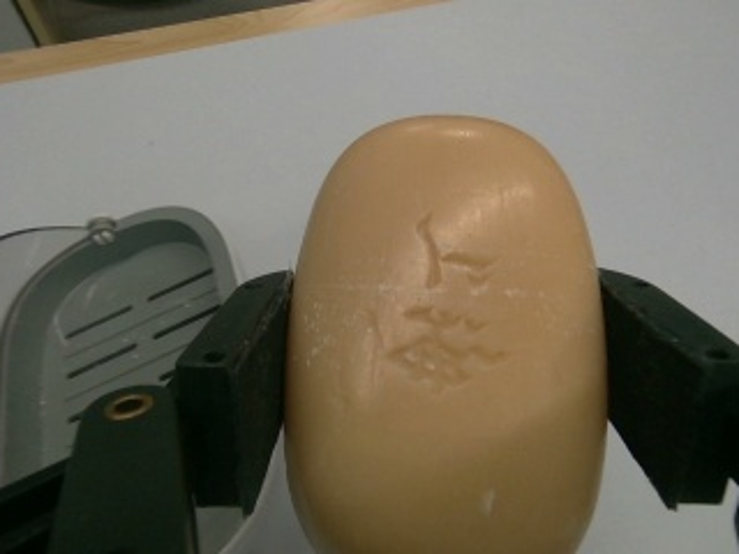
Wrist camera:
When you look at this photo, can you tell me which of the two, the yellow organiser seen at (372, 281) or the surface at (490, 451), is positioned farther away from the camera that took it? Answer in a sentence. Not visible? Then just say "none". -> none
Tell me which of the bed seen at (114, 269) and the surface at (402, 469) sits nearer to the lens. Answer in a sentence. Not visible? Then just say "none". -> none
In this image, which is closer: the surface at (359, 356) or the open grey soap dish seen at (72, 335)? Answer in a sentence. Not visible? Then just say "none". -> The surface at (359, 356) is closer to the camera.
